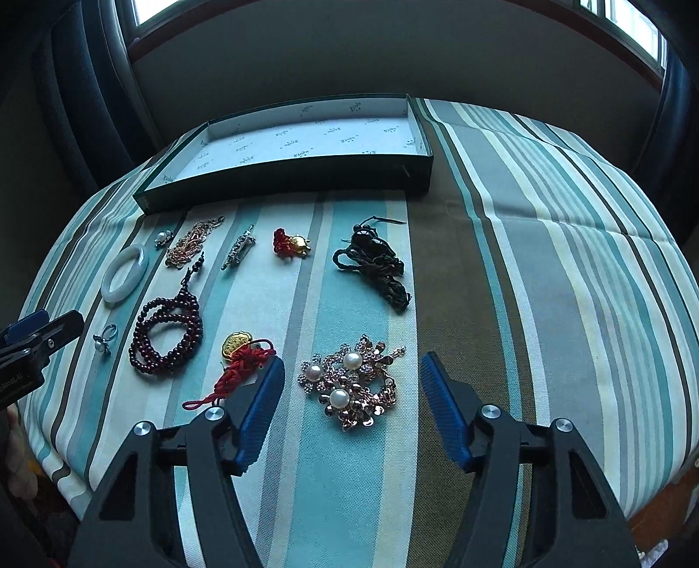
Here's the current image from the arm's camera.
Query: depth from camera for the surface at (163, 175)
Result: Along the camera's viewing axis, the surface at (163, 175) is 268 mm out.
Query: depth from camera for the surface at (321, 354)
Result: Along the camera's viewing axis, the surface at (321, 354) is 143 mm out.
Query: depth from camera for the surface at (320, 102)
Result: Along the camera's viewing axis, the surface at (320, 102) is 320 mm out.
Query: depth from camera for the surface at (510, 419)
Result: Along the camera's viewing axis, the surface at (510, 419) is 67 mm out.
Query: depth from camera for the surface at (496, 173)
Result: Along the camera's viewing axis, the surface at (496, 173) is 232 mm out.
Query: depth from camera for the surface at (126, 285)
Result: Along the camera's viewing axis, the surface at (126, 285) is 178 mm out.
